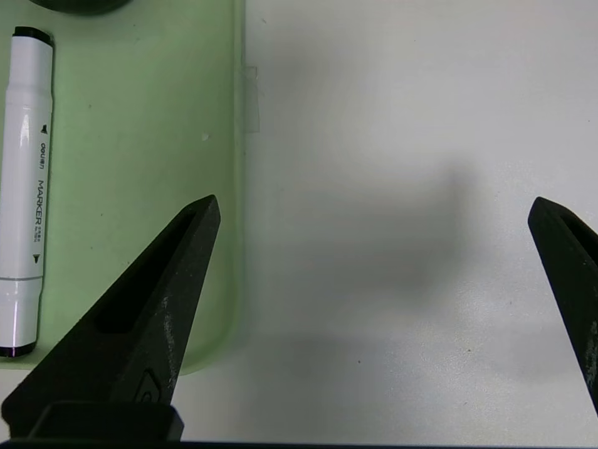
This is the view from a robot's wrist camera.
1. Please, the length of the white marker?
151 millimetres
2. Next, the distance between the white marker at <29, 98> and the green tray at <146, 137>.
53 millimetres
